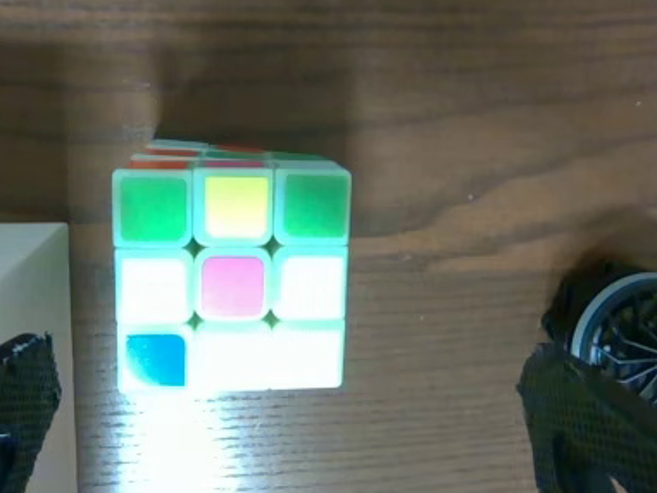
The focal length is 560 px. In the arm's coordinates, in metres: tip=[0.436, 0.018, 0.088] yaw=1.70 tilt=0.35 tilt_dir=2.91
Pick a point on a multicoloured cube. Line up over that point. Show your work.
Multicoloured cube: at (228, 211)
Going straight down, the gripper lands at: (261, 308)
Offset right in the picture ≈ -0.008 m
Offset up in the picture ≈ 0.023 m
Picture right, in the arm's axes = (cos(yaw), sin(yaw)) = (cos(1.70), sin(1.70)) = (-0.129, 0.992)
Picture up, in the arm's axes = (-sin(yaw), cos(yaw)) = (-0.992, -0.129)
Move = offset right × picture right + offset up × picture up = -0.008 × (-0.129, 0.992) + 0.023 × (-0.992, -0.129) = (-0.022, -0.011) m
Target = tip + move = (0.436, 0.018) + (-0.022, -0.011) = (0.414, 0.007) m
Length of the move = √((-0.022)² + (-0.011)²) = 0.025 m
Lined up before the move (within 0.02 m)? 0.025 ≥ 0.02, so no
